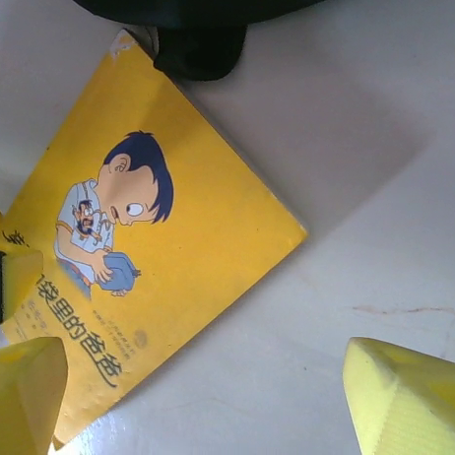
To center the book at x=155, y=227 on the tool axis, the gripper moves 2.6cm left and 2.4cm down.
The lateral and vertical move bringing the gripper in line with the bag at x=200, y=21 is 0.2cm left and 7.4cm up.
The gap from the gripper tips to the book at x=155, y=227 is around 11.7cm.
